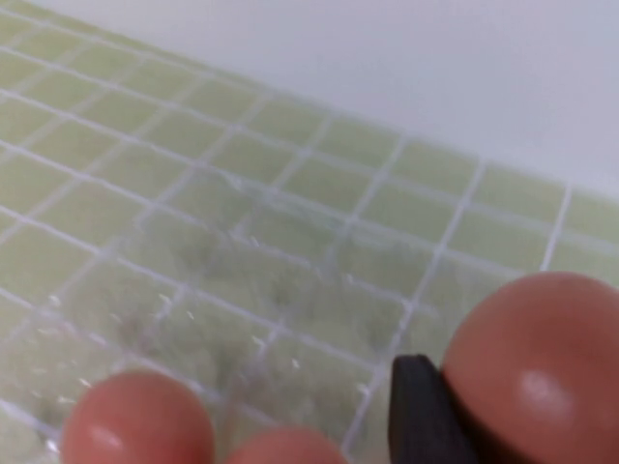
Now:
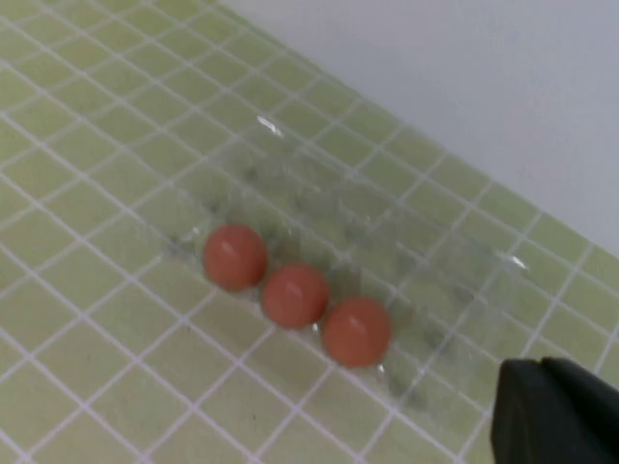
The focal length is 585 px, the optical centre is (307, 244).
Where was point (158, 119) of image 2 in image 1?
[19, 205]
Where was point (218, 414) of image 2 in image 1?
out of view
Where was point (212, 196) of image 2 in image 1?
[120, 315]
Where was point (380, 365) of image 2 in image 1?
out of view
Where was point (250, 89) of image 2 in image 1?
[166, 132]
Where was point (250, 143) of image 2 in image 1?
[176, 211]
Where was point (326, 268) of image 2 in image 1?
[346, 402]
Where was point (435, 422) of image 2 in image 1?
out of view
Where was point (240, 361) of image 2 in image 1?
out of view
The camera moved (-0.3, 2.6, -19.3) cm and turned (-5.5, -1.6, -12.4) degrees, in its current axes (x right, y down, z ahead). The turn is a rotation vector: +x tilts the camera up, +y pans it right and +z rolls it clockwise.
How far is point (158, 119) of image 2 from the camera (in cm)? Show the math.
Match in image 1: (19, 205)
Lens distortion: small
Without the rotation = (19, 205) rotated by (5.5, 1.6, 12.4) degrees = (56, 90)
Shift in x = 56 − 158 = -102 px
Pixels from centre = 56 − 307 = -251 px
Depth = (focal length × move right − pixels from centre × move ahead) / shift = (585 × (-0.3) − (-251) × (-19.3)) / (-102) = (-175.5 − 4844.3) / (-102) = -5019.8 / (-102) = 49.2 cm
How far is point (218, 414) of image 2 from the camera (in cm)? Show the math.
Match in image 1: out of view, so can't triangulate
Depth by eye ≈ 35.5 cm
